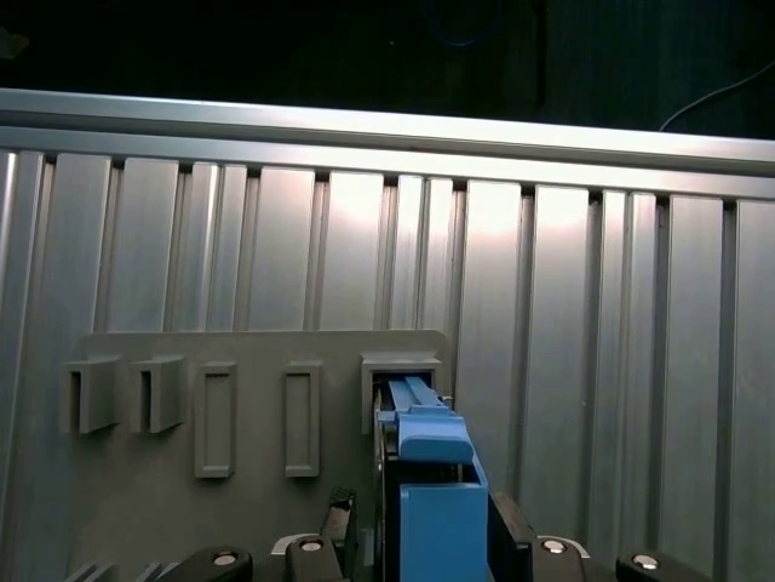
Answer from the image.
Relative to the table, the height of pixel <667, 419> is 0 mm.
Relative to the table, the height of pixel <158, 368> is 27 mm.
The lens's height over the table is 271 mm.
